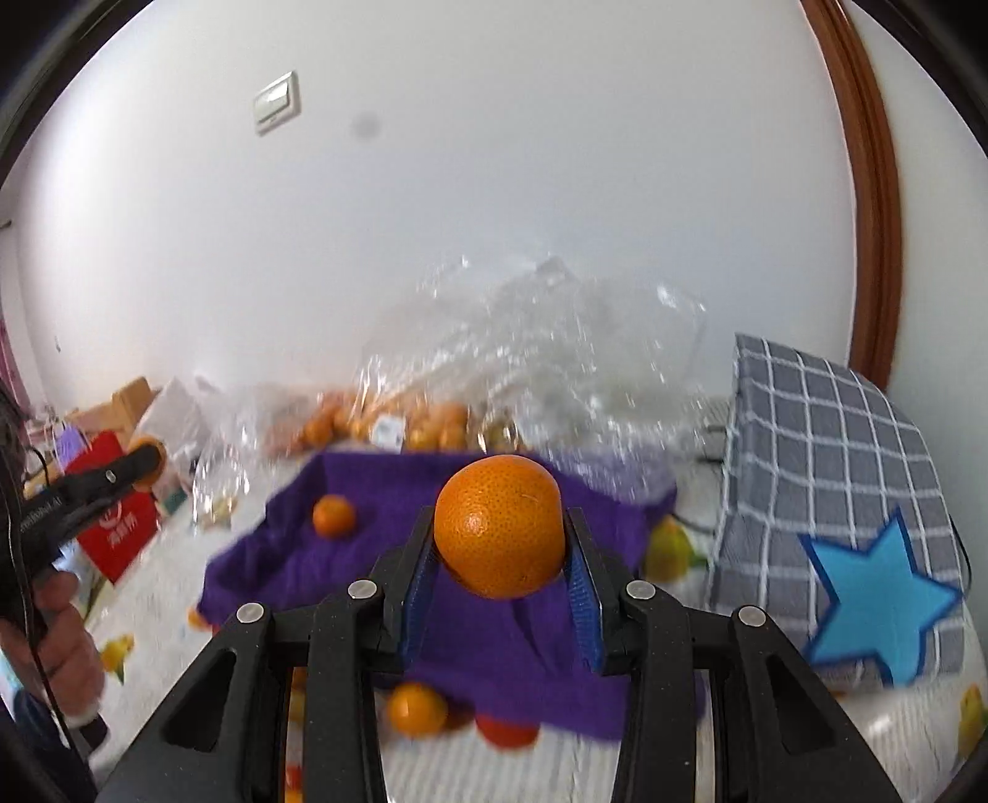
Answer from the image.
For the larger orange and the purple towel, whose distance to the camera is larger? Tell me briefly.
The purple towel is further away.
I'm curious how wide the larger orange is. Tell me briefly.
roughly 3.7 cm
